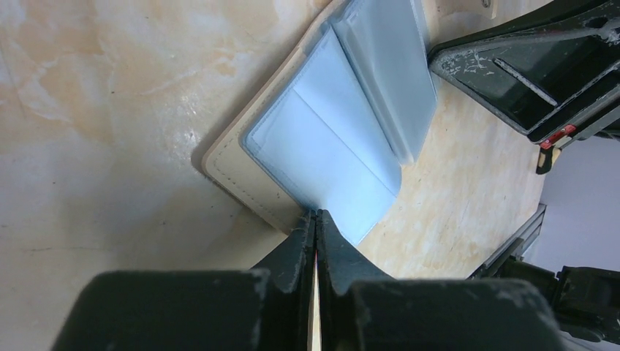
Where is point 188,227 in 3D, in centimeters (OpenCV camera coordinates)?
(-4.5, 1.8, 11.1)

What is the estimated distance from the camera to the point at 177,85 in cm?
9.8

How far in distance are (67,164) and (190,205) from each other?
0.038 meters

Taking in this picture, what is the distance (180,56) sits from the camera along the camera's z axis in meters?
0.097

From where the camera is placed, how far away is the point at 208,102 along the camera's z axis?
4.19 inches

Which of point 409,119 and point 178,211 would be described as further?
point 409,119

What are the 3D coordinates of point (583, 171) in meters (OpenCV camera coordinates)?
(0.559, -0.009, 0.650)

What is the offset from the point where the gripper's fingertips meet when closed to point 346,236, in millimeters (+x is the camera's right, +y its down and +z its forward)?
(16, 13, 19)

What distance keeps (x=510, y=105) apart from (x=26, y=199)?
0.781 ft

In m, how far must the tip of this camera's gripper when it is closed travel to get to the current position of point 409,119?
0.080

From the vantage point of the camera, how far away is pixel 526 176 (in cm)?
49.6

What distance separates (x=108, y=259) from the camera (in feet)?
0.313

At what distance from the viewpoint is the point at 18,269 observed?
0.081m

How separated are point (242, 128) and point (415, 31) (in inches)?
4.65

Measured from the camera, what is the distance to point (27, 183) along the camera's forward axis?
0.256ft

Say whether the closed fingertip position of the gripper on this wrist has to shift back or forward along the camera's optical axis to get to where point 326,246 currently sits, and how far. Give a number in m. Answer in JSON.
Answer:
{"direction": "back", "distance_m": 0.049}

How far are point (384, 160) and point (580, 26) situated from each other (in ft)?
0.399

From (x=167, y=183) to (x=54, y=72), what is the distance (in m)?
0.041

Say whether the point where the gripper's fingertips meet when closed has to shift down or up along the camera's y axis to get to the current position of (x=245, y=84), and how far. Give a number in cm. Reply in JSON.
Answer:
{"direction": "up", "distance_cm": 5.2}

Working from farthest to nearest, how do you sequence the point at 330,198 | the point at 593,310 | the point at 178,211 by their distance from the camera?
1. the point at 593,310
2. the point at 330,198
3. the point at 178,211

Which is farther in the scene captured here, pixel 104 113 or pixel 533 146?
pixel 533 146

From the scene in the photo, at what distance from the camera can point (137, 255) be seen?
0.331 feet

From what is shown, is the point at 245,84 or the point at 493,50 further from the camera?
the point at 493,50

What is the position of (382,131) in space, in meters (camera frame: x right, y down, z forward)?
(0.036, -0.024, 0.168)

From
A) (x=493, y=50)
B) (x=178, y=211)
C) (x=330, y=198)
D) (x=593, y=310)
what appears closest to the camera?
(x=178, y=211)

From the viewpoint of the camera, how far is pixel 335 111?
0.449 ft

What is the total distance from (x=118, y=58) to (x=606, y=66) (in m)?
0.229
